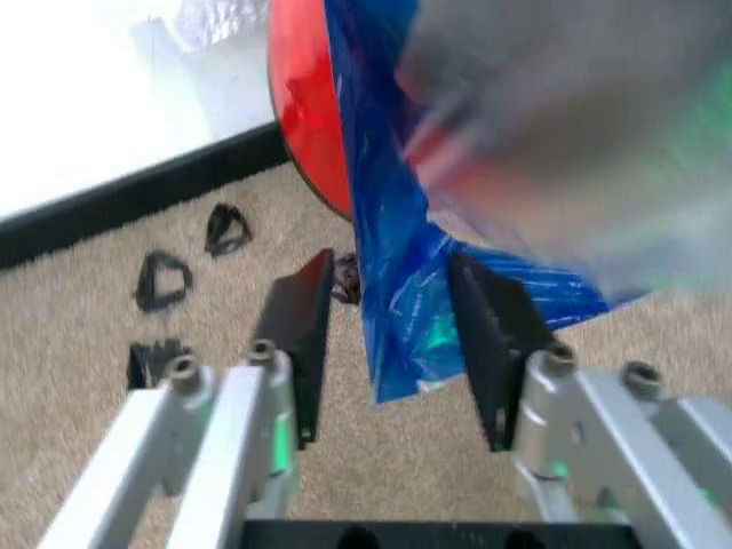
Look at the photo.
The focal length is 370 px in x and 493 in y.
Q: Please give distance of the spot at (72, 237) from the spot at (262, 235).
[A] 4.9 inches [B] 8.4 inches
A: B
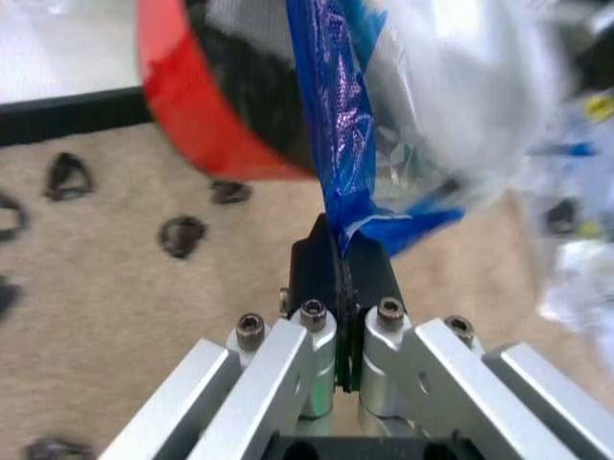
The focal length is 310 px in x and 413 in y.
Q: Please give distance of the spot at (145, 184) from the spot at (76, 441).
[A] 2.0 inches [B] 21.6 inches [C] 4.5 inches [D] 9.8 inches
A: D
